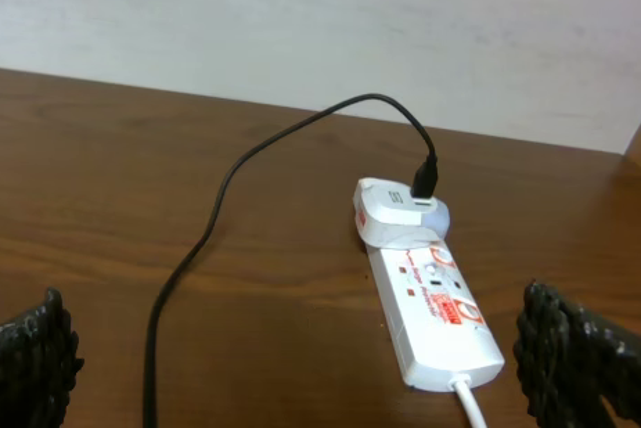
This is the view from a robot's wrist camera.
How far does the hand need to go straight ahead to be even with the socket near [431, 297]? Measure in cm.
17.6 cm
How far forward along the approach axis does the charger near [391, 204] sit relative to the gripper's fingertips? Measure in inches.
9.2 in
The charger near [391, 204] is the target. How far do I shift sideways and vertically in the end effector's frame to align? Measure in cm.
7.7 cm to the right, 9.0 cm down
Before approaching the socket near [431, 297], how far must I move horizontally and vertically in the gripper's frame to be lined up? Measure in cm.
9.8 cm to the right, 13.3 cm down
